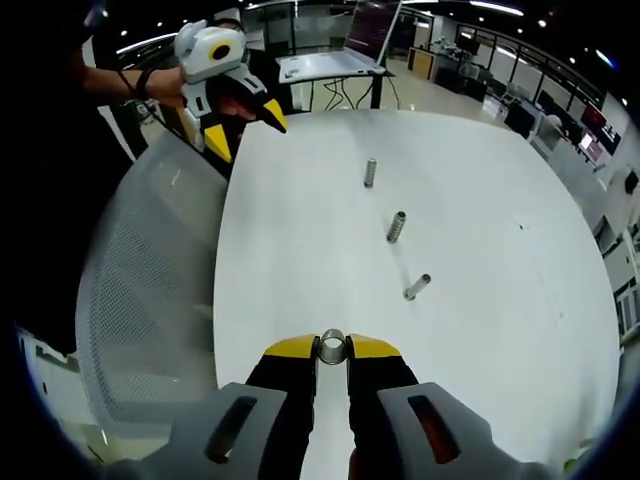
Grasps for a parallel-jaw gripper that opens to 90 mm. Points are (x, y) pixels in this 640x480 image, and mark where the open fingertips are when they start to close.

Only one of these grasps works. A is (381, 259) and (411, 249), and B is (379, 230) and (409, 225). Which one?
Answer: B

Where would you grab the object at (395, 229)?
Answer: [[383, 223], [408, 234]]

